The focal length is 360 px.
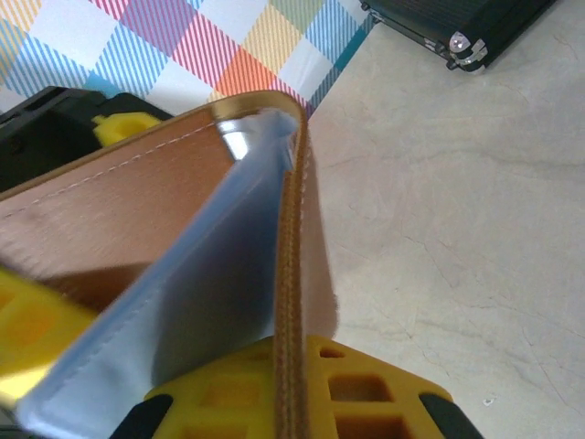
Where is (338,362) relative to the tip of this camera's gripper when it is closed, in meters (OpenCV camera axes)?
(0.009, -0.006, -0.019)

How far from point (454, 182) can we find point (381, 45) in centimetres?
32.3

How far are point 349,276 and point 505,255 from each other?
183mm

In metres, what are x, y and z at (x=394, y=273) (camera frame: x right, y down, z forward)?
(0.123, 0.062, 0.416)

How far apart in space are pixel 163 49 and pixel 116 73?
0.278 ft

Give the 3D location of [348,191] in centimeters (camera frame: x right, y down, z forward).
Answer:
(8.8, -4.2, 52.4)

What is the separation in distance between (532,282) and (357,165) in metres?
0.28

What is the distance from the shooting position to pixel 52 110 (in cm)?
14.3

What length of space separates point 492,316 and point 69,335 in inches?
13.37

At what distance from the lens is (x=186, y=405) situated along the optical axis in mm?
60

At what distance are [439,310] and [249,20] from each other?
1.823ft

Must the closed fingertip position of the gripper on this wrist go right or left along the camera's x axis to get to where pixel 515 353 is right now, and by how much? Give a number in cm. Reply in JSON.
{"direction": "right", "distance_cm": 19.1}

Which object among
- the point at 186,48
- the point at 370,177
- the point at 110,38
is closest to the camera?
the point at 370,177

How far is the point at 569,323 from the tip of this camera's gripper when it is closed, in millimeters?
296

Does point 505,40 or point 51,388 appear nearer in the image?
point 51,388

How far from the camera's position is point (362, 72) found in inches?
24.07

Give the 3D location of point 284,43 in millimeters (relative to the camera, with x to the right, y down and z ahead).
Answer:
(-7, -329, 664)

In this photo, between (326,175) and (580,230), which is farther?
(326,175)

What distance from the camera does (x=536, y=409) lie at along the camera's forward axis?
278 mm

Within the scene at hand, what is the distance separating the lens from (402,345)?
0.38 meters

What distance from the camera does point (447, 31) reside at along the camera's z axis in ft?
1.35

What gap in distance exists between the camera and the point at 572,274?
29.3cm

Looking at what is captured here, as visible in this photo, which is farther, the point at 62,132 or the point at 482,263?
the point at 482,263

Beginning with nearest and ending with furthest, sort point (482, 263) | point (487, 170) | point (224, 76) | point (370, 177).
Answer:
point (482, 263)
point (487, 170)
point (370, 177)
point (224, 76)

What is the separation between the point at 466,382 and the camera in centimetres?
32.0

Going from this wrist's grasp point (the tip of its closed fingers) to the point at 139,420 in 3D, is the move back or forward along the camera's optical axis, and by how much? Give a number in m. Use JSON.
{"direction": "back", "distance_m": 0.036}

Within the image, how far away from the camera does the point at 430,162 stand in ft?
1.44
